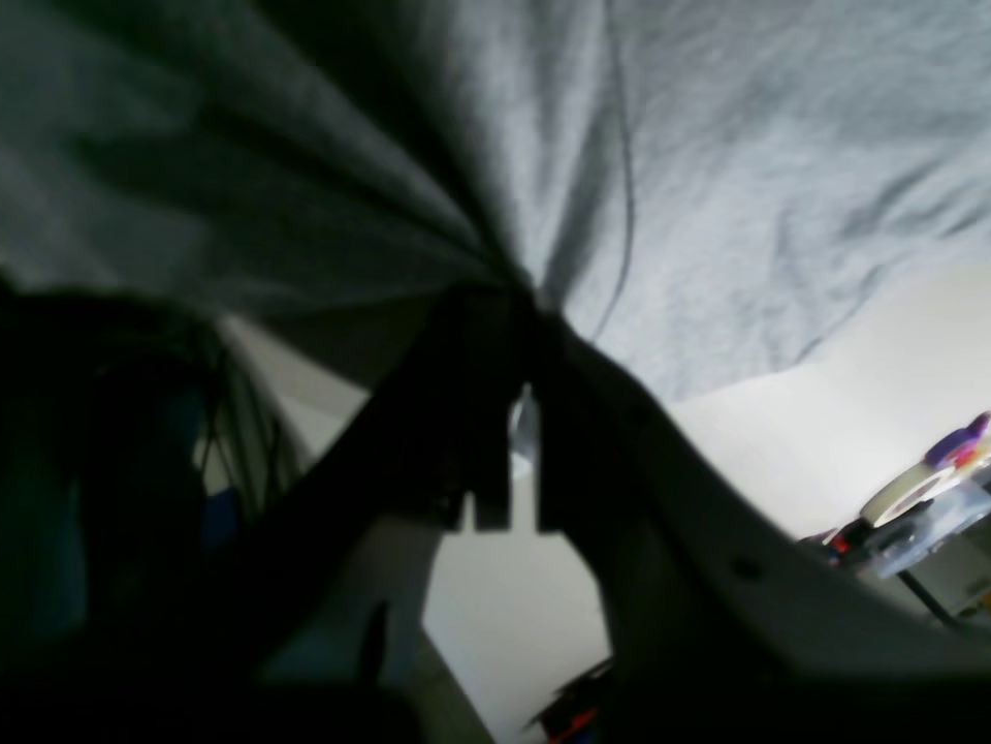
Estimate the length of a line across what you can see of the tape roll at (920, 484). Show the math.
Actual size ≈ 11.6 cm
Edge pixels: (863, 517), (951, 465)
Size in pixels = √((951 - 863)² + (517 - 465)²) = 102 px
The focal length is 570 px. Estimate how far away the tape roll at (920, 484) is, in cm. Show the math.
Distance from the camera = focal length × actual size / size in pixels = 570 × 11.6 / 102 = 64.8 cm
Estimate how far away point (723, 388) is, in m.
0.265
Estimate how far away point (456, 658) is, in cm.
37.3
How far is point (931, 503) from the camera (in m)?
0.779
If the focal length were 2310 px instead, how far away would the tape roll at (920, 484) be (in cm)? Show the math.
Distance from the camera = focal length × actual size / size in pixels = 2310 × 11.6 / 102 = 262.7 cm
